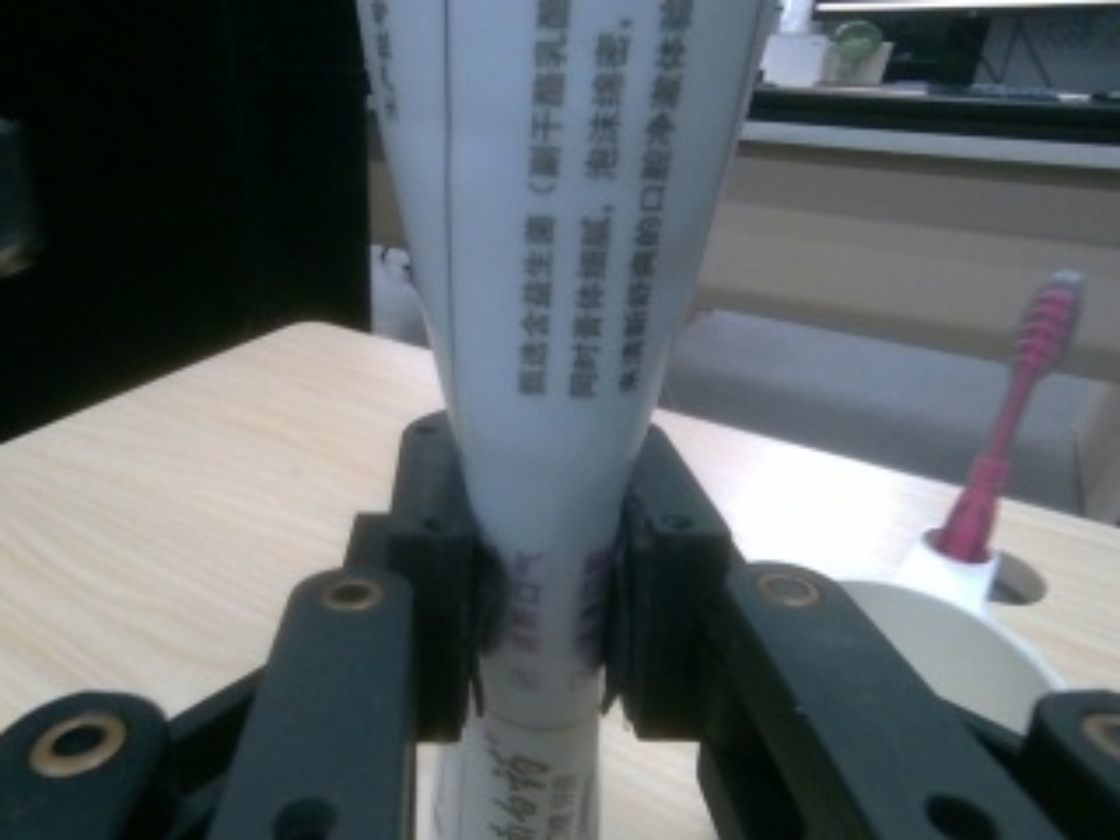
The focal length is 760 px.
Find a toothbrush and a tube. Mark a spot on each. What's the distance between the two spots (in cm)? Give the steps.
Toothbrush: pixel (1048, 323), depth ≈ 20.5 cm
Tube: pixel (558, 106), depth ≈ 5.0 cm
Difference in the image plane ≈ 15.4 cm
Depth difference = 20.5 - 5.0 = 15.5 cm
Straight-line distance = √(difference in the image plane² + depth difference²) = √(15.4² + 15.5²) = 21.8 cm
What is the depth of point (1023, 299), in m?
1.271
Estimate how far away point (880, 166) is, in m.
1.307
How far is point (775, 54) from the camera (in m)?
1.572
